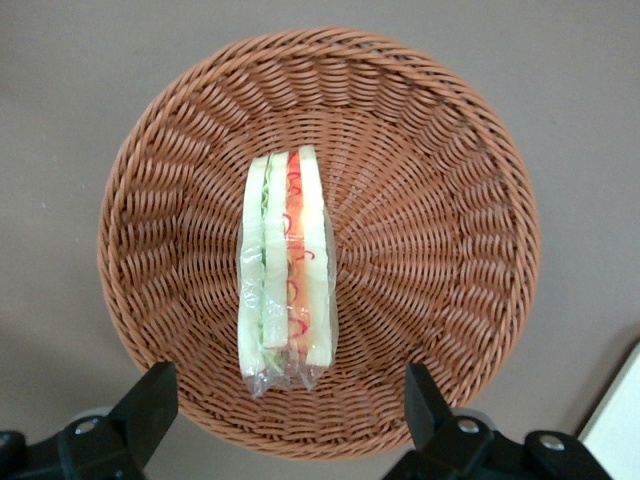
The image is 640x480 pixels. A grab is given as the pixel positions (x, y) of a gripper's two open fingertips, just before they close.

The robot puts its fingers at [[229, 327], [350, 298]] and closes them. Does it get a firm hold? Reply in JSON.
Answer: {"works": true}

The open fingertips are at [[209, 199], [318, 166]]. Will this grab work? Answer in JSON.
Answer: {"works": false, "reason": "off_balance"}

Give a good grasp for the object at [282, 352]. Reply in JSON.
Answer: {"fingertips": [[218, 269], [348, 247]]}

